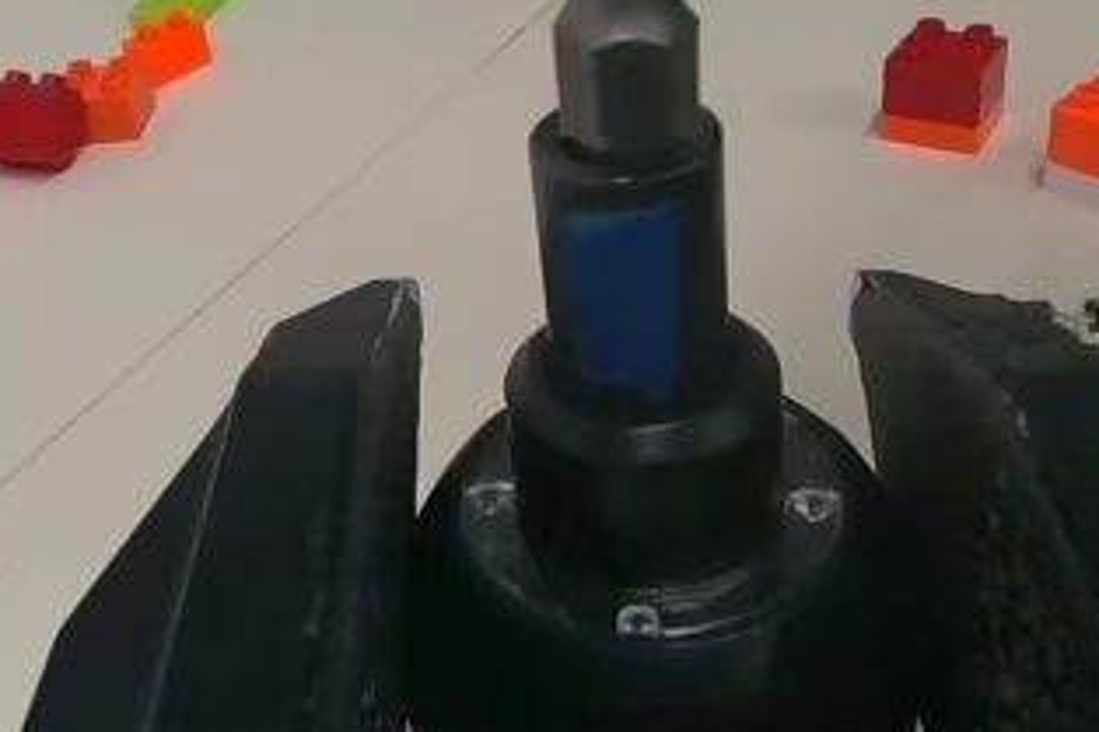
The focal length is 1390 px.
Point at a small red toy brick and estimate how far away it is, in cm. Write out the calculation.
Position in the image: (29, 113)
Opposite edges: (28, 165), (36, 78)
Apparent size = √((36 - 28)² + (165 - 78)²) = 87 px
True size ≈ 2.9 cm
Distance from the camera = focal length · true size / apparent size = 1390 · 2.9 / 87 = 46.3 cm
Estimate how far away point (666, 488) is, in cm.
7.4
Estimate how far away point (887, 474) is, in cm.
8.6
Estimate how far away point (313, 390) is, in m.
0.07
